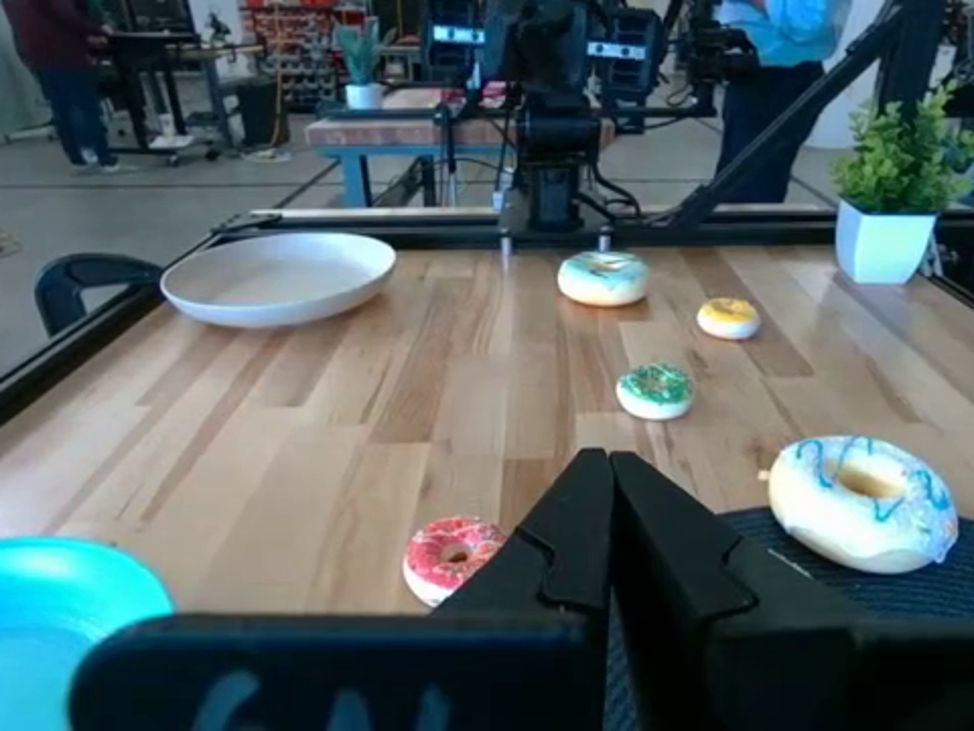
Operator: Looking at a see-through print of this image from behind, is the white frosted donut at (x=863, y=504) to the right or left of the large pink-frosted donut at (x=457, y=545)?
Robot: left
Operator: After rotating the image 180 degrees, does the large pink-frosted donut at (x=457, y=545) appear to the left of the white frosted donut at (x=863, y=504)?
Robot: no
